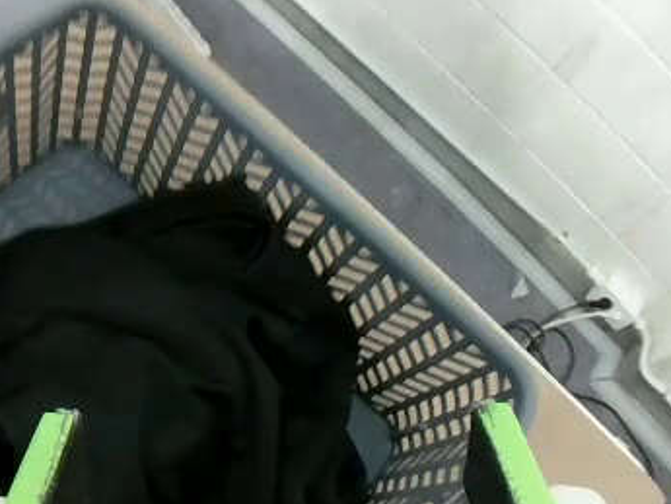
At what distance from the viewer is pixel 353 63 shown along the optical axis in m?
1.73

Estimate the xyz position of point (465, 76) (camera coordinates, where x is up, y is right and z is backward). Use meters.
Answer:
(0.398, 0.305, -1.568)

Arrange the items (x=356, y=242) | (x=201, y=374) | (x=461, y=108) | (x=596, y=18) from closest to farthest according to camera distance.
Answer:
(x=201, y=374), (x=356, y=242), (x=596, y=18), (x=461, y=108)

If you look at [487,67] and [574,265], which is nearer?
[487,67]

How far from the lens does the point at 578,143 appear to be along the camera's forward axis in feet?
4.87

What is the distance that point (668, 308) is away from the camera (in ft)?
5.17

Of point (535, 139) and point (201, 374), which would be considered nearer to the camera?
point (201, 374)

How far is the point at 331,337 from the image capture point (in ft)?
1.18

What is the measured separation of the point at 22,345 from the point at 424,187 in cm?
150.6

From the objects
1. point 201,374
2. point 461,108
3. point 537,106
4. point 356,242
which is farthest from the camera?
point 461,108

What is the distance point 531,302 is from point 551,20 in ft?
2.33

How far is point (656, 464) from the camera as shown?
168.5 cm

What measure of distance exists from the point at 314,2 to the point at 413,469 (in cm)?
152.4

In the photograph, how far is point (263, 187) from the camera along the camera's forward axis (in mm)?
347

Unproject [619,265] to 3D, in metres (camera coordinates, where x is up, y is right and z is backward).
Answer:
(-0.041, 0.687, -1.607)

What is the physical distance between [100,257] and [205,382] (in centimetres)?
8.1

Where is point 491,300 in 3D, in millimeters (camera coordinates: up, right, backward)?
(-120, 379, -1681)

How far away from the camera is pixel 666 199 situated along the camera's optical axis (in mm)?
1426

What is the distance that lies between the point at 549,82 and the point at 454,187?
39.6cm

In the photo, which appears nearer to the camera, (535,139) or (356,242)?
(356,242)

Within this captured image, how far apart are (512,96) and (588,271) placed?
18.90 inches

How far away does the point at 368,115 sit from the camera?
5.728ft

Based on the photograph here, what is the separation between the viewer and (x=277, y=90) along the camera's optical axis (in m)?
1.68
